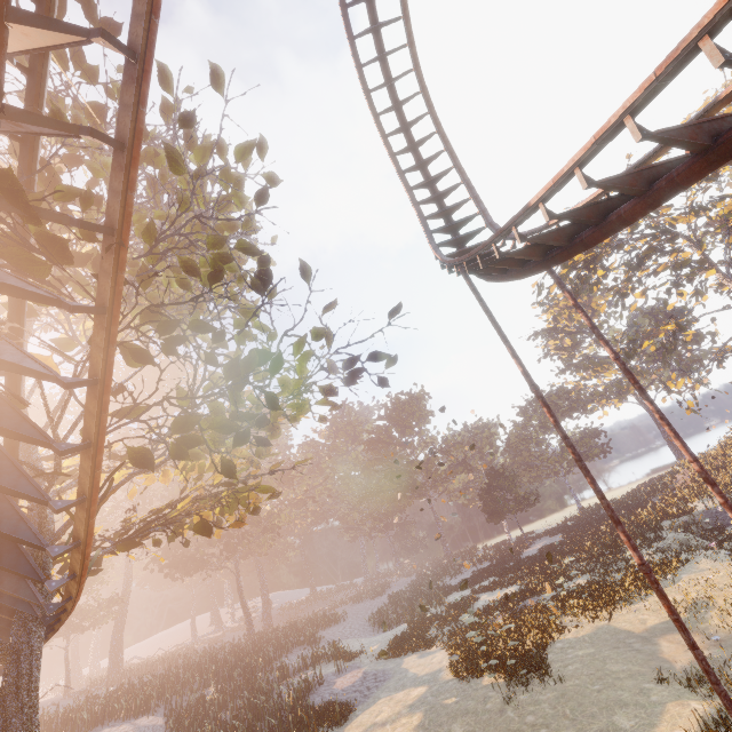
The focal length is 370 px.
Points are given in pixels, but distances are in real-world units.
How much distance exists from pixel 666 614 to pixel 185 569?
45491mm

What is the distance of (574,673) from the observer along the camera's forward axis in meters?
12.5

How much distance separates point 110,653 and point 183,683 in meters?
22.3

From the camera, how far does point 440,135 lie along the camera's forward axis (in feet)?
48.0

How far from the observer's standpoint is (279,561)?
78.4 metres

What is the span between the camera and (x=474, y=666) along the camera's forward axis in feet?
50.3

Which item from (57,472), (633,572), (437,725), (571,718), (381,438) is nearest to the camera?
(57,472)

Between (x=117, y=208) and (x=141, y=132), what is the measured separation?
0.89 m

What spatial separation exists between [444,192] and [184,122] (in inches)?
475

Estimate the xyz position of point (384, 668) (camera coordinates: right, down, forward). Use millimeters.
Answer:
(1038, 16635, 20125)

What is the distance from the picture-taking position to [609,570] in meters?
20.7

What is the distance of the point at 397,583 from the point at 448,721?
157 feet

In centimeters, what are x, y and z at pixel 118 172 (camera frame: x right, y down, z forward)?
(-277, -217, 410)

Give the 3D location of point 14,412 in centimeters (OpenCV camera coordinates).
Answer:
(-469, 62, 488)

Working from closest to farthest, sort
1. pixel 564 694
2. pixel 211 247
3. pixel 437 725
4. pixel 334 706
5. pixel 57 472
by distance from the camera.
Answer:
pixel 211 247
pixel 57 472
pixel 564 694
pixel 437 725
pixel 334 706

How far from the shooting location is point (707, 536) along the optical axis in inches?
934

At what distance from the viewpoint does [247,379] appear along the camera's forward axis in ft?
25.2

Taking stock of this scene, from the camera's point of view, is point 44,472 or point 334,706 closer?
point 44,472

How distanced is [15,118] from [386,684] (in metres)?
23.3

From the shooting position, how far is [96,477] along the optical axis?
511 centimetres

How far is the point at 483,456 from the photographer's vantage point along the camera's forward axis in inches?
2697

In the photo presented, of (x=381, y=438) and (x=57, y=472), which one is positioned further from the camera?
(x=381, y=438)

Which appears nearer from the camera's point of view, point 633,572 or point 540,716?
point 540,716
